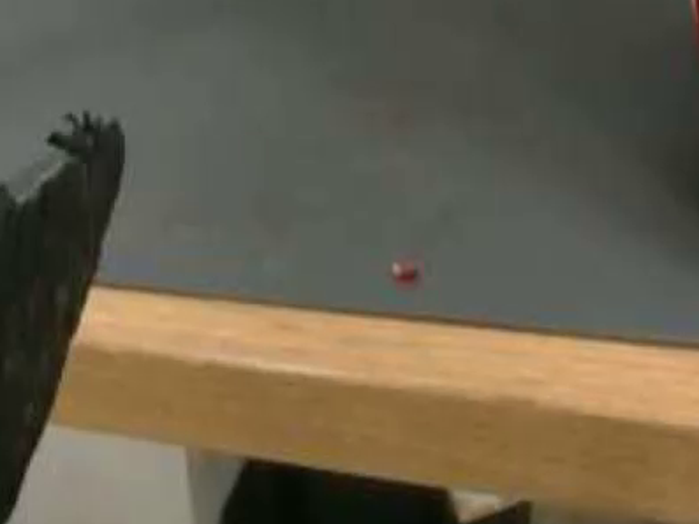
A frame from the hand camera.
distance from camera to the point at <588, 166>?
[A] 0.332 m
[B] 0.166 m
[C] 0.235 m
[A] 0.332 m

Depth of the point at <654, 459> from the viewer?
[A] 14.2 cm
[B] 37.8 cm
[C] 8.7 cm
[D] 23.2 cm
[D] 23.2 cm

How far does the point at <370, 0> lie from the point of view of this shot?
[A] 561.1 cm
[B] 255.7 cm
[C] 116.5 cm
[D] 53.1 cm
[D] 53.1 cm

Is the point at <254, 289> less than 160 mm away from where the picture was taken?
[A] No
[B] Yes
[A] No

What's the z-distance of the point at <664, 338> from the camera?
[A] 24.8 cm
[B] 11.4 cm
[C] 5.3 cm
[A] 24.8 cm

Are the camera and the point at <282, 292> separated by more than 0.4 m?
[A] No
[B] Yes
[A] No

